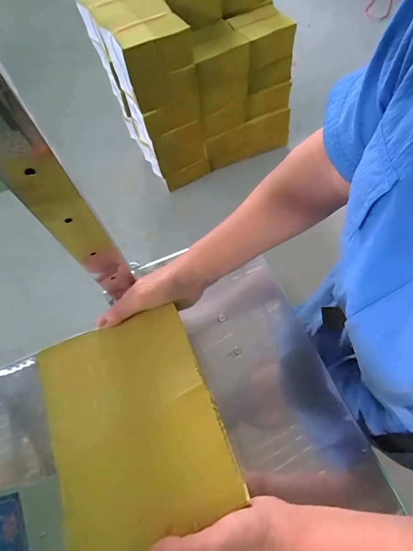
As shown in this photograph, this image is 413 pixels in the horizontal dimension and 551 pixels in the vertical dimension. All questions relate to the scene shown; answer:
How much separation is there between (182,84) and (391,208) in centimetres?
107.5

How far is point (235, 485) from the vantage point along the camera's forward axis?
0.32m

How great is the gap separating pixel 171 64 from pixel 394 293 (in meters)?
1.18

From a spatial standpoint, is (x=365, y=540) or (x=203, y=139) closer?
(x=365, y=540)

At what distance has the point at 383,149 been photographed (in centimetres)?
22.6

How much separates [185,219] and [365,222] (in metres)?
1.29

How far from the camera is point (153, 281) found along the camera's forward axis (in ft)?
1.28

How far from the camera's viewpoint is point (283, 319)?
66.5 centimetres

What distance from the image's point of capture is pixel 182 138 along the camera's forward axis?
128.0cm

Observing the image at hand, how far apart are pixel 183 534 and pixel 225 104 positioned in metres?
1.34

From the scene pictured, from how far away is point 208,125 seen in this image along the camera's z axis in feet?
4.27

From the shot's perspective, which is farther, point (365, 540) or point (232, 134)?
point (232, 134)

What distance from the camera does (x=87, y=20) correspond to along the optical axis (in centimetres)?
99.5

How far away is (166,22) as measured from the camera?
96.4cm

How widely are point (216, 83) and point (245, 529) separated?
1.29 m

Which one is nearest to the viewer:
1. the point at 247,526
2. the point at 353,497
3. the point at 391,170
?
the point at 391,170

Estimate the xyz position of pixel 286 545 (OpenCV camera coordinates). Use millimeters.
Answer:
(70, 232, 285)

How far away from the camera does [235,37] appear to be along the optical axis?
3.710 ft

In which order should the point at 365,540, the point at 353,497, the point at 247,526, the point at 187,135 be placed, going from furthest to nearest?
the point at 187,135, the point at 353,497, the point at 247,526, the point at 365,540

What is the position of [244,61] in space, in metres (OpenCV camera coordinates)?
(0.143, -0.815, 1.176)

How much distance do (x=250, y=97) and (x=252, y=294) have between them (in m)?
1.00

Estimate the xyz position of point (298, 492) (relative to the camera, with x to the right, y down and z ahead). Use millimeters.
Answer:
(138, 319, 483)

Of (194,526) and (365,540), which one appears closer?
(365,540)
